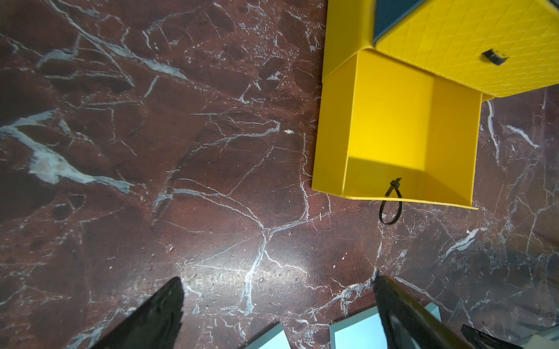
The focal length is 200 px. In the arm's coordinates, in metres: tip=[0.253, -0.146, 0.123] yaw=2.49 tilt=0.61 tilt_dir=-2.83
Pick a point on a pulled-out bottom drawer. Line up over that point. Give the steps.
Pulled-out bottom drawer: pixel (390, 121)
Spot straight below the gripper: (237, 229)
Gap right in the image ≈ 0.200 m
Gap up in the image ≈ 0.121 m
Image right, in the arm's axes = (cos(yaw), sin(yaw)) = (cos(2.49), sin(2.49)) = (-0.795, 0.606)
Image up, in the arm's axes = (-sin(yaw), cos(yaw)) = (-0.606, -0.795)
Move = gap right · image right + gap up · image up = 0.200 · (-0.795, 0.606) + 0.121 · (-0.606, -0.795) = (-0.232, 0.025) m
New position = tip + move = (0.253, -0.146) + (-0.232, 0.025) = (0.021, -0.121) m
Distance to move = √((-0.232)² + 0.025²) = 0.233 m
Lined up before the move (within 0.02 m)? 0.233 ≥ 0.02, so no
